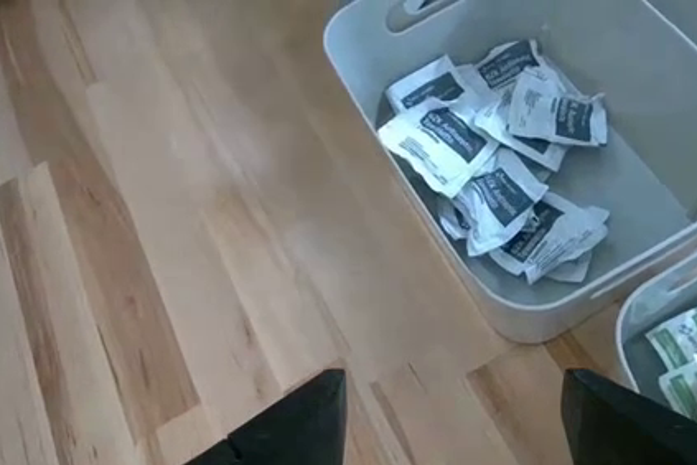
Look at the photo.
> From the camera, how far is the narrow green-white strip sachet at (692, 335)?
Roughly 9.3 inches
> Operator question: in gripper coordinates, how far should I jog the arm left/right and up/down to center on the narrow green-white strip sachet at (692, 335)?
Right: 4.5 inches, then down: 1.7 inches
